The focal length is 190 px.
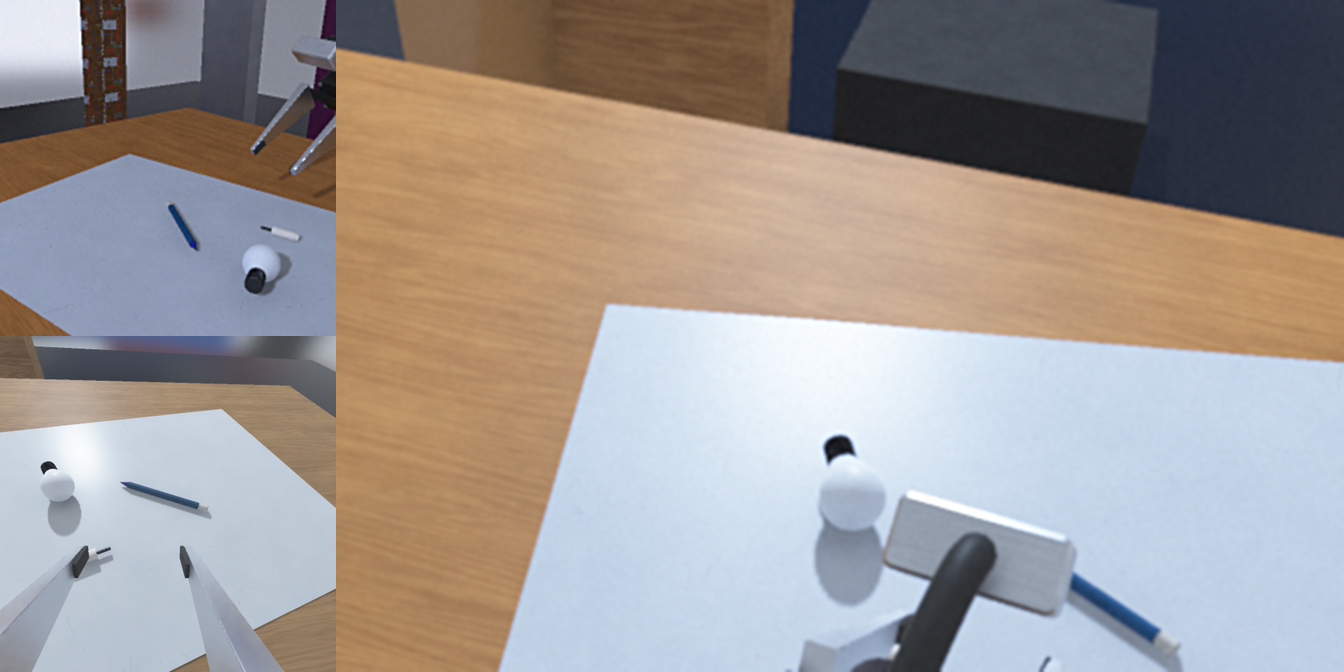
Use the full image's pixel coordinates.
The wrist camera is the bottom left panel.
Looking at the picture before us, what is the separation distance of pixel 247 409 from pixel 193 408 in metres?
0.126

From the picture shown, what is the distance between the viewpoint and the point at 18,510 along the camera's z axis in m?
0.197

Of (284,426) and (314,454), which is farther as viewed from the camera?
(284,426)

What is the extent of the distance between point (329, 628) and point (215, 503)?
0.499ft

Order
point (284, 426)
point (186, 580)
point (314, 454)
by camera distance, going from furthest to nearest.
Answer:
1. point (284, 426)
2. point (314, 454)
3. point (186, 580)

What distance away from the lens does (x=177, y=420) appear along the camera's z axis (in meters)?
0.365

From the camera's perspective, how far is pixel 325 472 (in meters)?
0.326

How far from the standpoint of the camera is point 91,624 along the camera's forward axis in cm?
14.7

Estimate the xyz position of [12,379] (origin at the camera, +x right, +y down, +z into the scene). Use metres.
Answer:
(-0.345, -0.276, 0.390)

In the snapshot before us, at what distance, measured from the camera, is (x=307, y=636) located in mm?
172

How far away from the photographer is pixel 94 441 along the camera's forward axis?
0.960ft

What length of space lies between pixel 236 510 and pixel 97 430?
9.96 inches

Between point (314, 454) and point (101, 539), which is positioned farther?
point (314, 454)

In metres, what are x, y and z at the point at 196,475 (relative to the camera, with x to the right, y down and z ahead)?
(0.040, -0.042, 0.277)

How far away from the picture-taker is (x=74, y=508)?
0.211 metres

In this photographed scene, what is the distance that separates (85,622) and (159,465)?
20.8 centimetres

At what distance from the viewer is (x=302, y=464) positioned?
0.331 m

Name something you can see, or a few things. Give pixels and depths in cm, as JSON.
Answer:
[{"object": "bulb", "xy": [56, 483], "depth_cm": 18.9}, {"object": "pen", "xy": [166, 496], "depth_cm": 23.4}]
